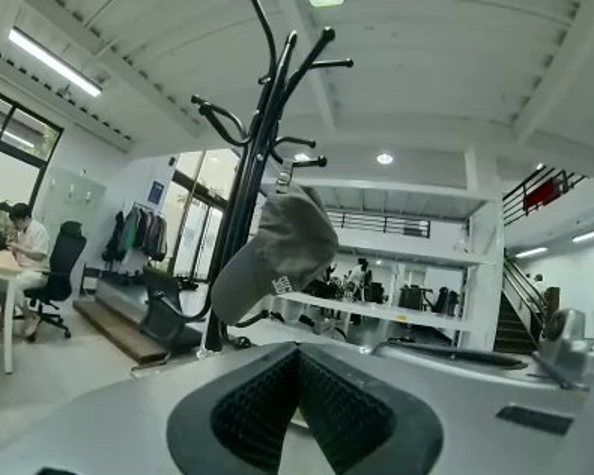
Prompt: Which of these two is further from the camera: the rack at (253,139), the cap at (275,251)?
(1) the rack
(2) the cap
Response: 1

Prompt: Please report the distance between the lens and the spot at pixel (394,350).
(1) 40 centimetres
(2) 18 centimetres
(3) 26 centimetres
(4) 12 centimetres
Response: 4

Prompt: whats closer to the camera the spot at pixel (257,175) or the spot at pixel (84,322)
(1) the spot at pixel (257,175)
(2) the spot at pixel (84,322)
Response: 1

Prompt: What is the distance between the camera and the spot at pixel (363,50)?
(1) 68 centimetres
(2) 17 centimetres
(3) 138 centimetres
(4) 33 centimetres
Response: 3

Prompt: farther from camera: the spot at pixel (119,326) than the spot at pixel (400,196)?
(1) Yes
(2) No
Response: 1

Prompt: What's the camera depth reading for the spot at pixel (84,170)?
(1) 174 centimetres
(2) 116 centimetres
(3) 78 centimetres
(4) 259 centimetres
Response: 4

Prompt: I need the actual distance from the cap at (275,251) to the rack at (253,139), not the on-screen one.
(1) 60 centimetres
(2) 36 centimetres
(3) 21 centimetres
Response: 3

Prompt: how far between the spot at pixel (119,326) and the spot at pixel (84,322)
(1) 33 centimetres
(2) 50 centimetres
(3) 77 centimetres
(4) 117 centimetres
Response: 2

